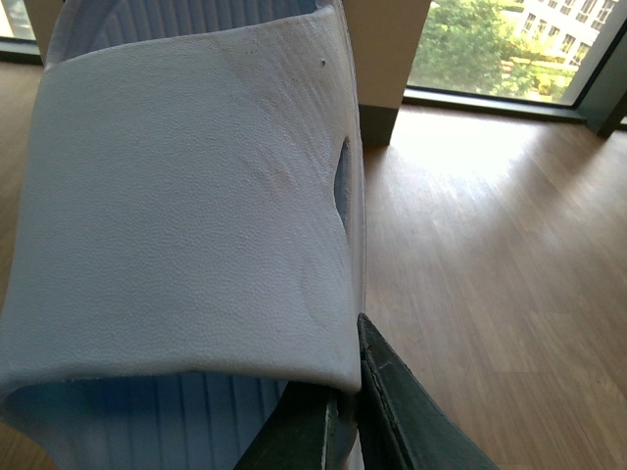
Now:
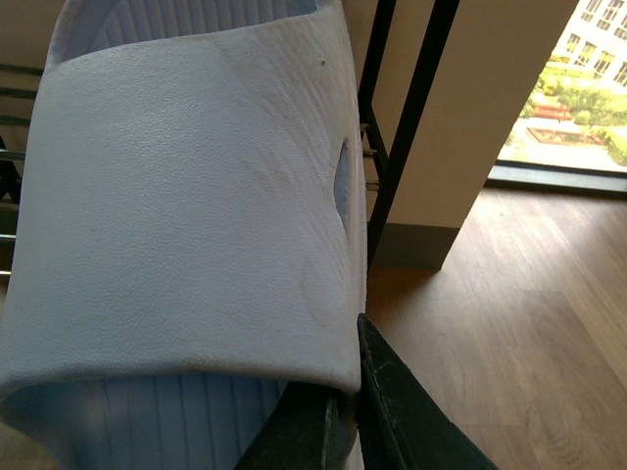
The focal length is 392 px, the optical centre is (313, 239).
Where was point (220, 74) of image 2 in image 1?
moved
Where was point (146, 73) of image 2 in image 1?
moved
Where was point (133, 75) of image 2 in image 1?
moved
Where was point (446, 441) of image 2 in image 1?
on the gripper
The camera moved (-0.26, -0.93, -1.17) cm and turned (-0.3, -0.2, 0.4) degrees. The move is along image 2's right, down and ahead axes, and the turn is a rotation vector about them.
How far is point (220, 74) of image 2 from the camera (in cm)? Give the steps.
Match in image 1: it moved, so can't triangulate
Depth by eye ≈ 7.7 cm
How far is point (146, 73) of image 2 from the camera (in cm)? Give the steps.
Match in image 1: it moved, so can't triangulate
Depth by eye ≈ 7.8 cm
